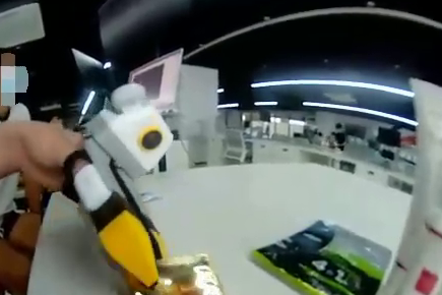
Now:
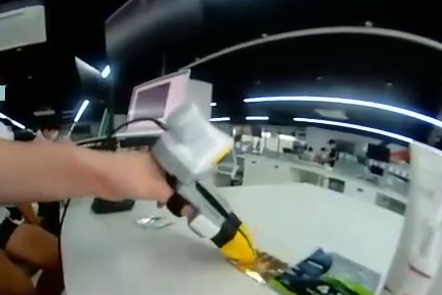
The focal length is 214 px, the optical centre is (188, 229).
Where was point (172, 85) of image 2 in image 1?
[165, 68]
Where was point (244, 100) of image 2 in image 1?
[251, 85]
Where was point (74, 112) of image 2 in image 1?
[81, 104]
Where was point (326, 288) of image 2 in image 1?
[324, 264]
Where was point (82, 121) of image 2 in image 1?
[89, 113]
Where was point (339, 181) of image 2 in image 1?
[350, 164]
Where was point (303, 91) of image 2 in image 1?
[310, 74]
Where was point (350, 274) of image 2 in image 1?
[354, 249]
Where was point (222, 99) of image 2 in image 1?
[229, 85]
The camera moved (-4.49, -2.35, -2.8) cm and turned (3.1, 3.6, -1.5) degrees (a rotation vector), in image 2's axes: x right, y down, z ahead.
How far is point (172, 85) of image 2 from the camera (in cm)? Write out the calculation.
In image 1: (165, 68)
Lens distortion: too large to triangulate
Estimated depth ≈ 65.0 cm
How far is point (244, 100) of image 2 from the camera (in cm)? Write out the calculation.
In image 1: (251, 85)
Lens distortion: too large to triangulate
Estimated depth ≈ 445.5 cm
